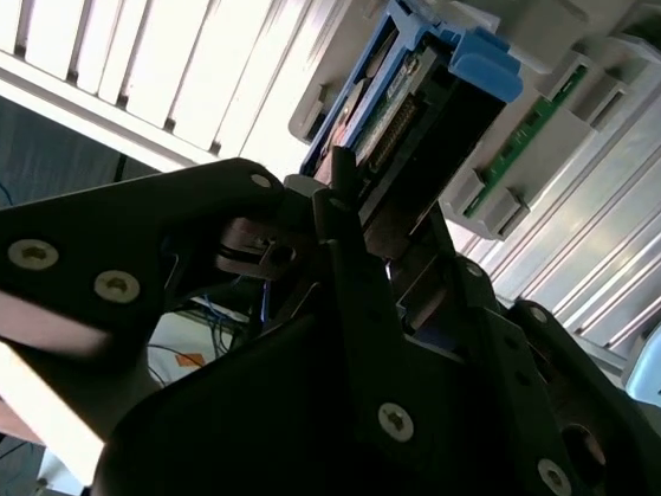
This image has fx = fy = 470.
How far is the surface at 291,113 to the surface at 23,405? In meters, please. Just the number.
0.323
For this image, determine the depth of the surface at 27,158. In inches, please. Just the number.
51.6
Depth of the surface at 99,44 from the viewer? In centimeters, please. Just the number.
34.8
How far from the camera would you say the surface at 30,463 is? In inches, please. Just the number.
78.4
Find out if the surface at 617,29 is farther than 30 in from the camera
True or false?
False.
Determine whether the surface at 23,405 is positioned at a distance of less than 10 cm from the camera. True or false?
True.
